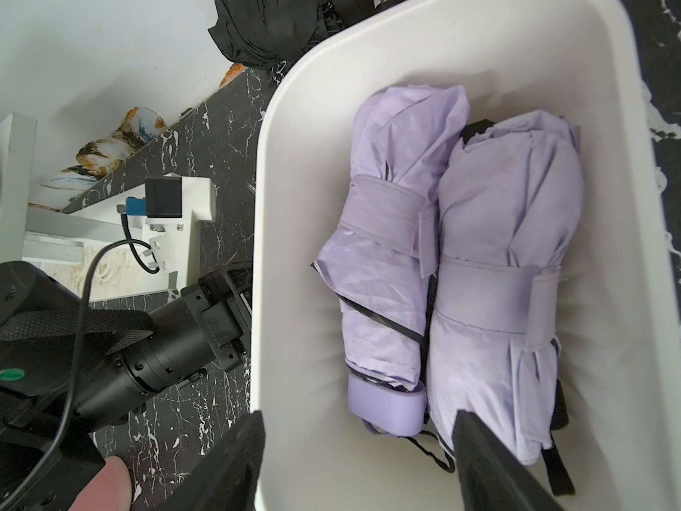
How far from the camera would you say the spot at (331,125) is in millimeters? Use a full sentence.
The depth of the spot at (331,125) is 191 millimetres.
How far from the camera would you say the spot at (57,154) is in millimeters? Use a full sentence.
The depth of the spot at (57,154) is 517 millimetres.
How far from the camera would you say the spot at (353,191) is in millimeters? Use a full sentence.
The depth of the spot at (353,191) is 169 millimetres.
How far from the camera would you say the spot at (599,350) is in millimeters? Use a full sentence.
The depth of the spot at (599,350) is 123 millimetres.
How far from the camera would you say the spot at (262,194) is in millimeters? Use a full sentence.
The depth of the spot at (262,194) is 164 millimetres.
